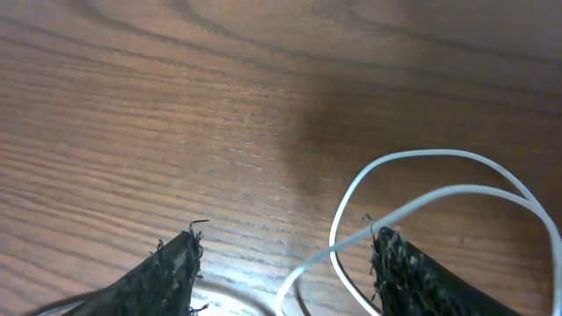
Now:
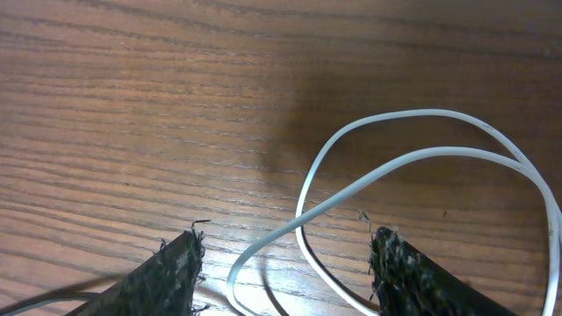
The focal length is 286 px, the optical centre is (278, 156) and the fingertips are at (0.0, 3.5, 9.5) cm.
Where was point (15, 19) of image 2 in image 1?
[93, 48]
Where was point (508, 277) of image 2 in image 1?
[517, 303]
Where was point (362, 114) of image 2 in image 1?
[390, 150]
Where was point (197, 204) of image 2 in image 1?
[241, 218]
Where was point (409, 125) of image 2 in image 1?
[432, 162]
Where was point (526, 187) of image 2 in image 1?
[533, 222]
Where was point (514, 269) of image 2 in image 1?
[521, 295]
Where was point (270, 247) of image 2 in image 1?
[305, 263]
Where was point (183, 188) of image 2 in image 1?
[229, 203]
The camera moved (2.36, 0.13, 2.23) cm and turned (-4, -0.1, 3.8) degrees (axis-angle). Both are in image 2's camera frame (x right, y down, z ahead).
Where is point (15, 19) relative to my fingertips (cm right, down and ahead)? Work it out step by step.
Same point in image 1: (93, 48)
Lens distortion: small
Corrected for the turn = (93, 48) rotated by (4, 0.1, -3.8) degrees = (81, 38)
Disparity in x = 81 - 15 = 66 px
Pixels from centre = 81 - 278 = -197 px
Depth = (focal length · move right - pixels from centre · move ahead) / disparity = (286 · 2.36 - (-197) · 2.23) / 66 = (674.96 - (-439.31)) / 66 = 1114.27 / 66 = 16.9 cm
Right of the camera ≈ -15.7 cm
Down from the camera ≈ -8.1 cm
Offset = (right, down, depth) - fingertips = (-15.7, -8.1, 16.9) - (0.0, 3.5, 9.5) = (-15.7, -11.6, 7.4) cm
Is that point where the fingertips would close? no
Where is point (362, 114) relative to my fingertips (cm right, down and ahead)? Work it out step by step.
Same point in image 1: (390, 150)
Lens distortion: small
Corrected for the turn = (390, 150) rotated by (4, 0.1, -3.8) degrees = (390, 122)
Disparity in x = 390 - 362 = 28 px
Pixels from centre = 390 - 278 = 112 px
Depth = (focal length · move right - pixels from centre · move ahead) / disparity = (286 · 2.36 - 112 · 2.23) / 28 = (674.96 - 249.76) / 28 = 425.2 / 28 = 15.2 cm
Right of the camera = (x - centre x) · depth / focal length = (362 - 278) · 15.2 / 286 = 4.5 cm
Down from the camera = (y - centre y) · depth / focal length = (114 - 156) · 15.2 / 286 = -2.2 cm
Offset = (right, down, depth) - fingertips = (4.5, -2.2, 15.2) - (0.0, 3.5, 9.5) = (4.5, -5.7, 5.7) cm
Is that point where the fingertips would close? no
